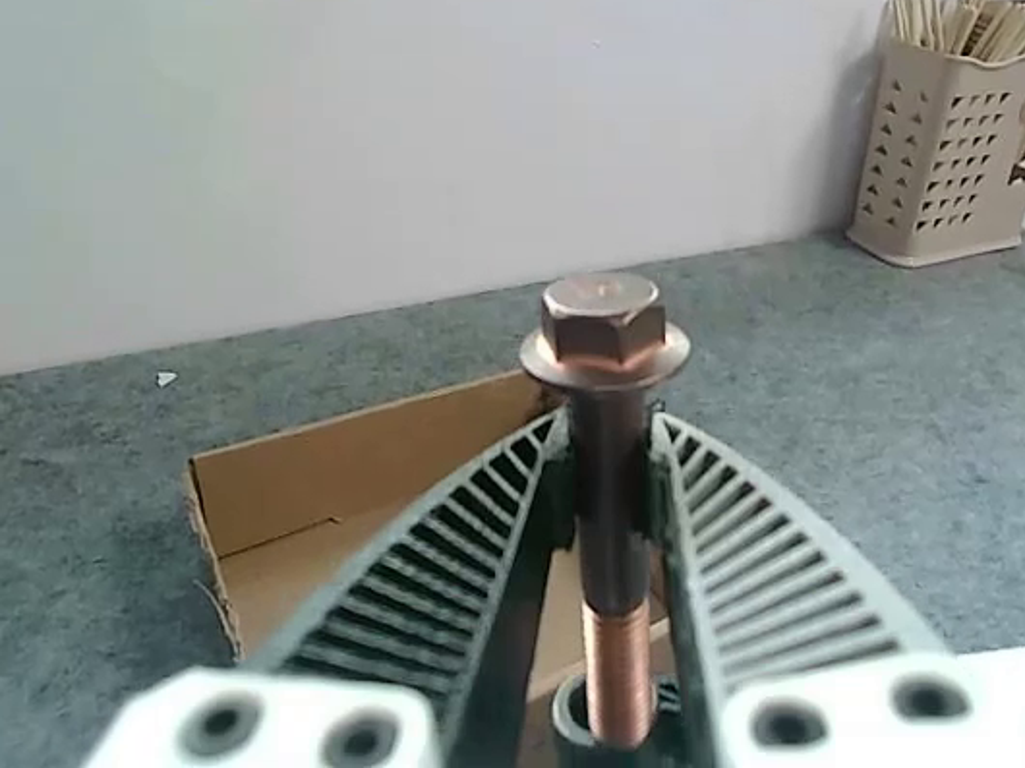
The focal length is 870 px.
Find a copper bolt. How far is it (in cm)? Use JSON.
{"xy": [615, 641], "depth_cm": 14.4}
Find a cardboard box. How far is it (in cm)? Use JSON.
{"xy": [285, 505], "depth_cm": 35.6}
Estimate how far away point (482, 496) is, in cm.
11.3
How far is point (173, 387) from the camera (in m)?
0.445
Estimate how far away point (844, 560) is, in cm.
9.6
